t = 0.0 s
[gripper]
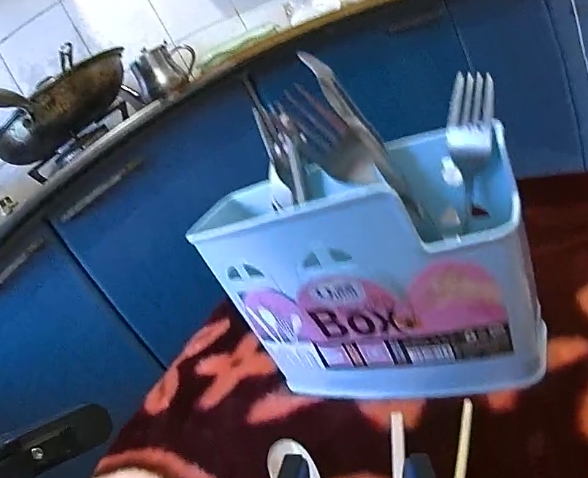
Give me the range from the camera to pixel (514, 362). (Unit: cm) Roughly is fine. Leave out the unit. 22
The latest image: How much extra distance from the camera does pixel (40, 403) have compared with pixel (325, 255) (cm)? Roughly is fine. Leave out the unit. 42
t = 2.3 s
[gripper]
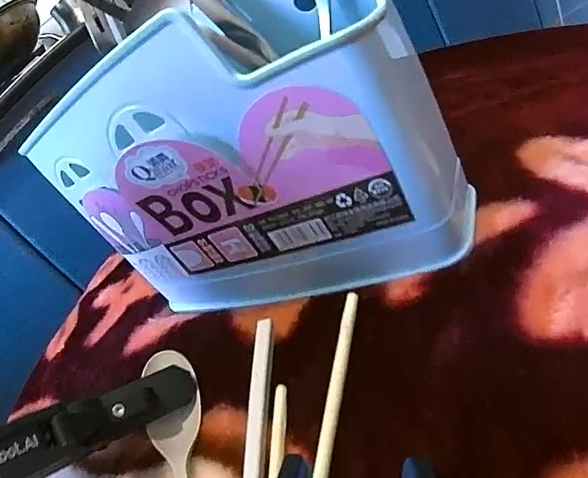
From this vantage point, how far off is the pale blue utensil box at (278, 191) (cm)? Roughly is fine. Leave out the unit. 17
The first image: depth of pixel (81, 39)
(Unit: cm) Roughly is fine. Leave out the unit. 101
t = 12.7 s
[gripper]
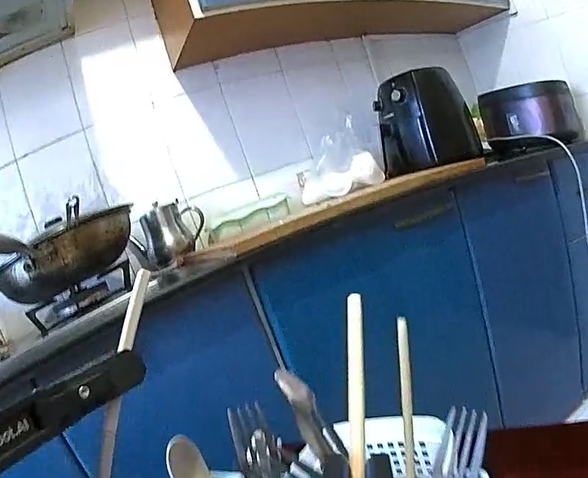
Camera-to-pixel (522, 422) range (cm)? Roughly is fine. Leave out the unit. 98
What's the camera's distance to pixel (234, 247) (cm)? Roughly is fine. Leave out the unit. 69
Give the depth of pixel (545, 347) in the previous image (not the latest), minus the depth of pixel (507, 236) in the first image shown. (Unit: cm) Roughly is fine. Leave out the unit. -7
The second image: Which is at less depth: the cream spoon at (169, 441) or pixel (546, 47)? cream spoon at (169, 441)
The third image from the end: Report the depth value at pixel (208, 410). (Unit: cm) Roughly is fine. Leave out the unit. 34
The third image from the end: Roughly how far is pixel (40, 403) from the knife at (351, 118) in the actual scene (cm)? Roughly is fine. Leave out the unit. 71
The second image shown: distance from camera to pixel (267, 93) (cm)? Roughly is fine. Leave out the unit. 15
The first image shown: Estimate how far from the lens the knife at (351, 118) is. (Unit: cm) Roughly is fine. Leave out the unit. 24
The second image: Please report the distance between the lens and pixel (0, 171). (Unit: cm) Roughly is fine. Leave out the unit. 56
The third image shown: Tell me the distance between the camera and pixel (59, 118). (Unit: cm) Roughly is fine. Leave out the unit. 107
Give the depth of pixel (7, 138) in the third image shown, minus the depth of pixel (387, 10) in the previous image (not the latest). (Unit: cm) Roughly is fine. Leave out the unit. 87
